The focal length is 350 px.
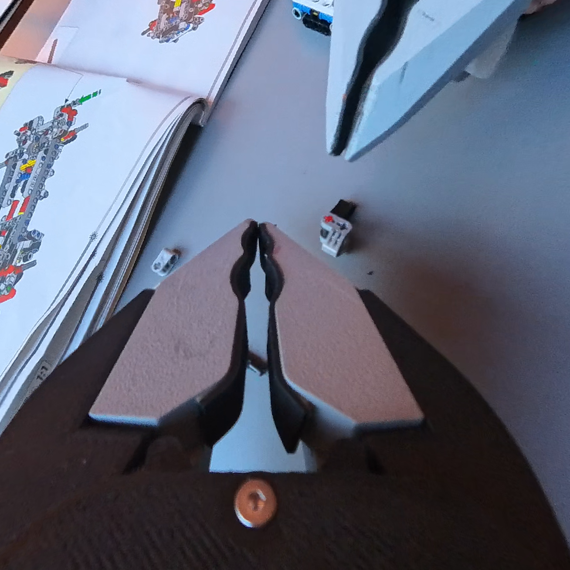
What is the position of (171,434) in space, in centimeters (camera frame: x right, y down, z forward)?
(-2.1, 2.7, 6.5)

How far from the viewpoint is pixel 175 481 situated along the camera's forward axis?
5.3 cm

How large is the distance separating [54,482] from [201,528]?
1.02 inches

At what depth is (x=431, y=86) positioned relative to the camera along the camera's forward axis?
10.6 cm

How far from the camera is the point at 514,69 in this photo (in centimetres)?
18.3

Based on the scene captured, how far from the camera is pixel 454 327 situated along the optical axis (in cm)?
16.1

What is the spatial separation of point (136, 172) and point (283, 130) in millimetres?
91

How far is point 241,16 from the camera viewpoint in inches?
9.11

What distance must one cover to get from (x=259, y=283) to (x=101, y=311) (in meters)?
0.093

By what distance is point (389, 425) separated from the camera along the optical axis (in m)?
0.068

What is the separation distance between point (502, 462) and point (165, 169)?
7.86 inches

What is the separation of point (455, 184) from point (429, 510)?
0.160 m

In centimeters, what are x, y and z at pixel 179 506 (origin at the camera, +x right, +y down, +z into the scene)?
(-1.5, 3.1, 5.1)

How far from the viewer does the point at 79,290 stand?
18.3 centimetres

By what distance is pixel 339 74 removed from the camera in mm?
113

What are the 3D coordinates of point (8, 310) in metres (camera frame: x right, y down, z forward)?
(-0.160, 0.014, 0.191)

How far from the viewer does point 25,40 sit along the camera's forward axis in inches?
11.50
